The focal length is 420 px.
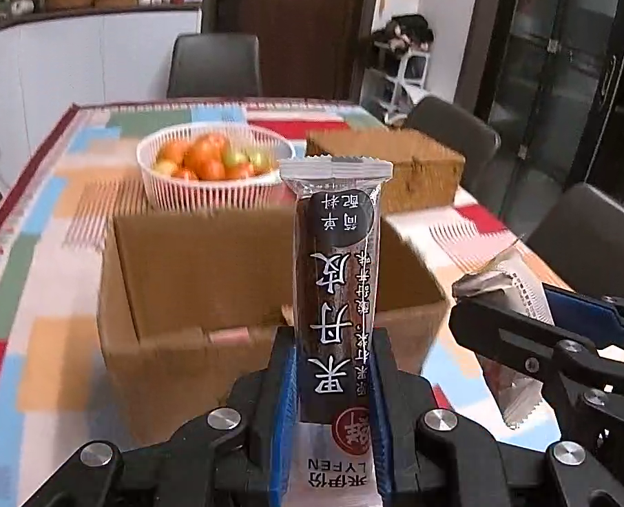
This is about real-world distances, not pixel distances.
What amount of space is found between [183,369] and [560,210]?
72.9cm

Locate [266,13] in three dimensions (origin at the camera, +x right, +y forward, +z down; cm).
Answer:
(-27.7, 214.9, -137.4)

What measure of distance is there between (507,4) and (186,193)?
1836 millimetres

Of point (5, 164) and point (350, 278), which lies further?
point (5, 164)

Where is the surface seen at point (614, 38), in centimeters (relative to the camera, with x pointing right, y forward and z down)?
(108.0, 108.5, -76.3)

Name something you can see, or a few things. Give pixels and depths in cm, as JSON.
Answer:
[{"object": "white pack", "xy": [509, 388], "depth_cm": 13.0}, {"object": "long dark brown snack bar", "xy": [337, 288], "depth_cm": 10.9}, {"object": "woven lidded box", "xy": [406, 168], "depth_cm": 64.9}, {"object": "open cardboard box", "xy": [199, 309], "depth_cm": 39.9}]

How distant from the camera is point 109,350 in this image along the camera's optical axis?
214 mm

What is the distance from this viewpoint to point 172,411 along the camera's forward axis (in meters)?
0.26

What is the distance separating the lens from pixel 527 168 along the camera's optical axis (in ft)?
5.60

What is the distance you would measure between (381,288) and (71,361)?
31.5 cm

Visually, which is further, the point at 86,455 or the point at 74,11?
the point at 74,11

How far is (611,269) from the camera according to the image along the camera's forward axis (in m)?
0.60

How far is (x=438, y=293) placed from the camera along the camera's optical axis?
0.29m

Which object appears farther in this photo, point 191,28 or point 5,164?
point 191,28

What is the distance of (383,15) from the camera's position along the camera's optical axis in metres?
2.16

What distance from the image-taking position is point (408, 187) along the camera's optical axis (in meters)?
0.67

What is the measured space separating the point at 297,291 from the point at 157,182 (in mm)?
513

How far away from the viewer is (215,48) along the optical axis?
1580 mm
